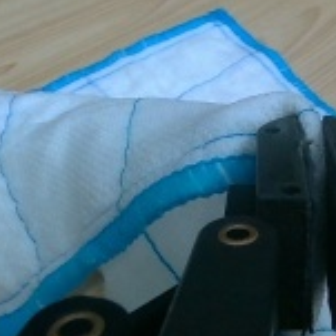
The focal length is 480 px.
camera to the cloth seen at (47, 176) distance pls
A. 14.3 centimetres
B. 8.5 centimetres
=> A.
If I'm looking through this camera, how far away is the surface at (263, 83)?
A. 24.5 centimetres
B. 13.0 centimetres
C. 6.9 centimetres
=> A.
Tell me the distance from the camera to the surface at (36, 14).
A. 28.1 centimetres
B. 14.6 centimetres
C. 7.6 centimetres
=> A.
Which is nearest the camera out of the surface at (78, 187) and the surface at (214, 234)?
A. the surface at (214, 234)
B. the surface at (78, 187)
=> A.
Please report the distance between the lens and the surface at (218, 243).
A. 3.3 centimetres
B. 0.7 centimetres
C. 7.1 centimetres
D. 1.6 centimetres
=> C.
